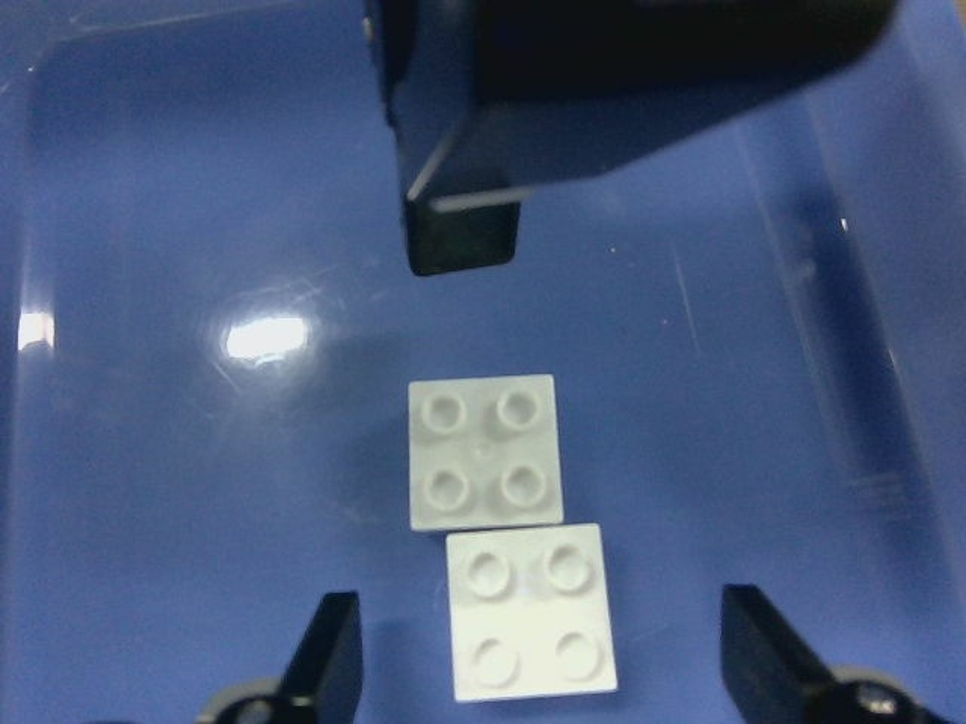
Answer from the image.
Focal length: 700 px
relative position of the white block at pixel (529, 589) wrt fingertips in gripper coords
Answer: Estimate: 0.3 cm to the left, 1.4 cm up and 1.7 cm back.
